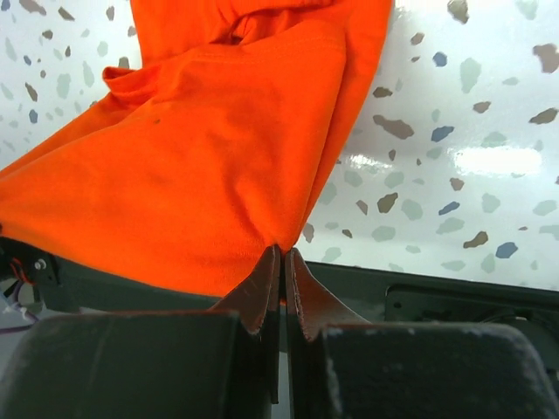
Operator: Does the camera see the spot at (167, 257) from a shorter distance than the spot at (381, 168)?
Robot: Yes
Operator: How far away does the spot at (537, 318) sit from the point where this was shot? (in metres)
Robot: 0.263 m
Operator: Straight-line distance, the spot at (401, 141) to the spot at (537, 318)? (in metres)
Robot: 0.173 m
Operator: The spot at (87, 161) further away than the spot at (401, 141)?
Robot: No
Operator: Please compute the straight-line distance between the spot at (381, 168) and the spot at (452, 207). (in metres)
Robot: 0.061 m
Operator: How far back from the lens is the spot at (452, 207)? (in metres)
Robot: 0.261 m
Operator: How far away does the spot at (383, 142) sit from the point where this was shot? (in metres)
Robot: 0.260 m
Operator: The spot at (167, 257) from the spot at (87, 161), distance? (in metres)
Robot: 0.075 m
